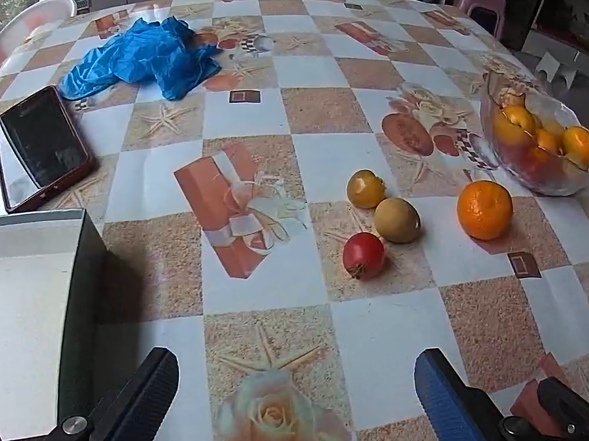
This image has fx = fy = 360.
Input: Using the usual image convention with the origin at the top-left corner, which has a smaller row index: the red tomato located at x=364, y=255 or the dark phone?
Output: the dark phone
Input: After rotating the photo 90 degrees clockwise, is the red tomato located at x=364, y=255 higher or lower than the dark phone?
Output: lower
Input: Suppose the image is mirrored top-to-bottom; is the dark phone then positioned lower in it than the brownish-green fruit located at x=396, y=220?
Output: yes
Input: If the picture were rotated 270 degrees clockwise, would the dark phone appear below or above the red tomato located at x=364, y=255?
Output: below
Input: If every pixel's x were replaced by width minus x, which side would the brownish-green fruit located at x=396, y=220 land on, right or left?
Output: left
